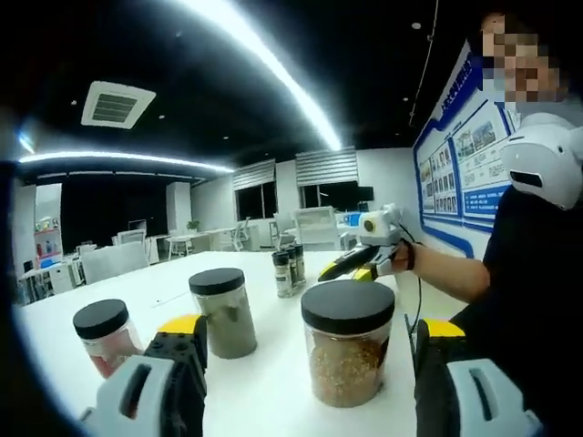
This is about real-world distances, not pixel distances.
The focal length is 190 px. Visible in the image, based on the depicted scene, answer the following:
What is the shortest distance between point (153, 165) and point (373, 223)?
513.3cm

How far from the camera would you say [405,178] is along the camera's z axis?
4.038 m

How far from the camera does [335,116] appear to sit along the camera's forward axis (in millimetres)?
2925

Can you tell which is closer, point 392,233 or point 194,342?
point 194,342

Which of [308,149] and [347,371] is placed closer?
[347,371]

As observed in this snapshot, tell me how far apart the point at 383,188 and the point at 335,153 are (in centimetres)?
147.4

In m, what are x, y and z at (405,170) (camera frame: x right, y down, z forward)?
(2.413, -1.533, 4.019)

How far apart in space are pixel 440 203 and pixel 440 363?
3448mm

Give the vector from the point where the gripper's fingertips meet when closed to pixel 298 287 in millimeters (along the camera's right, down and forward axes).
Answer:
(-18, 94, 383)

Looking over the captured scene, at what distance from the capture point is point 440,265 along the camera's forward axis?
0.330 metres

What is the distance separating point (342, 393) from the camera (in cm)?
13.5

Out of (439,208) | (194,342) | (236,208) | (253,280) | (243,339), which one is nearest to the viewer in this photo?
(194,342)

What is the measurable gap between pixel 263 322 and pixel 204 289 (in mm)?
164

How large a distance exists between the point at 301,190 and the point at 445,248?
11.865 ft

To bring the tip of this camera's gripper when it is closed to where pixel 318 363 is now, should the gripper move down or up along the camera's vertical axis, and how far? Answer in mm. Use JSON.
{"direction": "down", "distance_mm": 64}

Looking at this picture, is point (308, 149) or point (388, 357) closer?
point (388, 357)

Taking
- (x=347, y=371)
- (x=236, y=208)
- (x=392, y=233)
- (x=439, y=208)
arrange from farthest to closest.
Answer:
(x=236, y=208) → (x=439, y=208) → (x=392, y=233) → (x=347, y=371)

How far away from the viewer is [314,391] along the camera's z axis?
158 mm

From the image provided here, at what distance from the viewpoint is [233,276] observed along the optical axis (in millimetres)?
243

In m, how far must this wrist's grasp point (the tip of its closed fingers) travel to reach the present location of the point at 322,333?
0.032

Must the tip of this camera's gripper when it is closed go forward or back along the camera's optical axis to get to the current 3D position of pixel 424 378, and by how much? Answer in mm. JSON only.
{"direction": "back", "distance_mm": 71}

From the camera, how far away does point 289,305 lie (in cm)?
40.5

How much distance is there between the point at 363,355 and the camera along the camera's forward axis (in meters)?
0.129

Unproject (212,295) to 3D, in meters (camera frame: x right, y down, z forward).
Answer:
(-0.118, 0.078, 0.214)

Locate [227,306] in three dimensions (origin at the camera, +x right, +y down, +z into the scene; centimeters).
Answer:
(-10.3, 9.5, 22.4)

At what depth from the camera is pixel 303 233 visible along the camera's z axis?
213.9 cm

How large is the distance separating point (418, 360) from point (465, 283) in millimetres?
344
